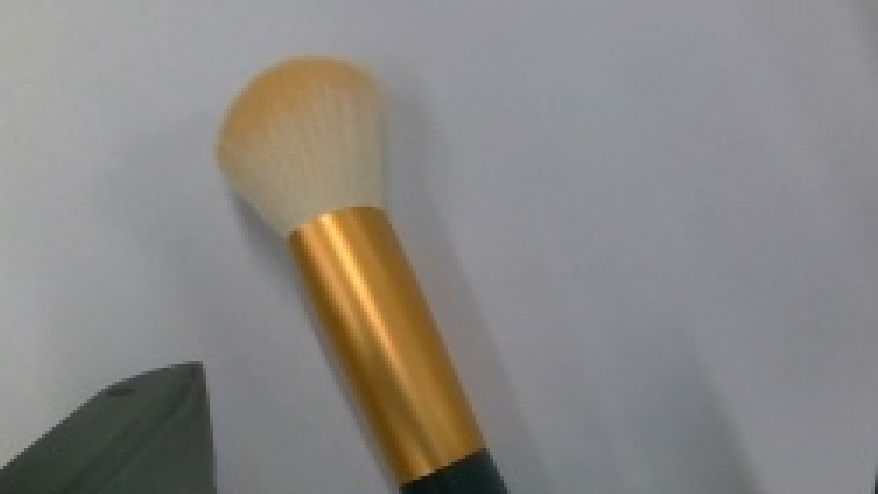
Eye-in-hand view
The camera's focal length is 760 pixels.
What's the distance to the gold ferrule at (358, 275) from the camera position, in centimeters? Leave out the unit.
12.7

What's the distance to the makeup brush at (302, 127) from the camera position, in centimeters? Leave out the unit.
12.5

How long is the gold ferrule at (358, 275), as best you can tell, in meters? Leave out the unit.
0.045

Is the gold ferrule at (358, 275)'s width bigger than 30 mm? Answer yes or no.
no

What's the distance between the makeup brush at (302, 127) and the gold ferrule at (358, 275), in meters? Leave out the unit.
0.026

